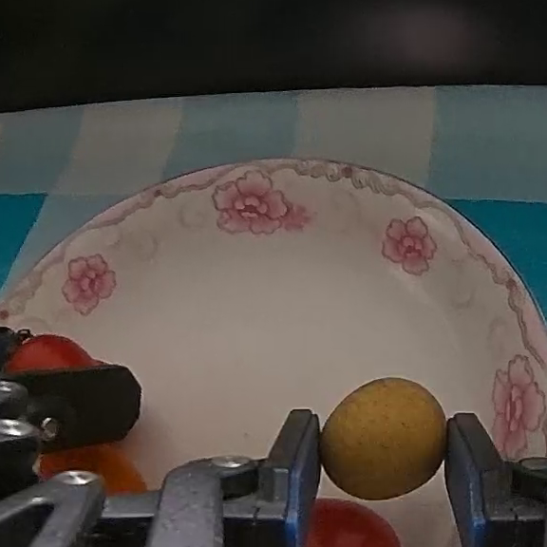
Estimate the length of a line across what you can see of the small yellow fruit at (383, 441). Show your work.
Physical span ≈ 2.4 cm
Opposite edges: (383, 378), (383, 499)
Apparent span = 499 - 378 = 121 px
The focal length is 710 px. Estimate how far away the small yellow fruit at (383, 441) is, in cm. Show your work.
Distance = focal length × physical span / apparent span = 710 × 2.4 / 121 = 14.1 cm
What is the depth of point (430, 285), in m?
0.209
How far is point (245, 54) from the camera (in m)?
0.278
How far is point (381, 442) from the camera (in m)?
0.132
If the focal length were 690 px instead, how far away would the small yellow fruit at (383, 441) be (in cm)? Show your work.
Distance = focal length × physical span / apparent span = 690 × 2.4 / 121 = 13.7 cm
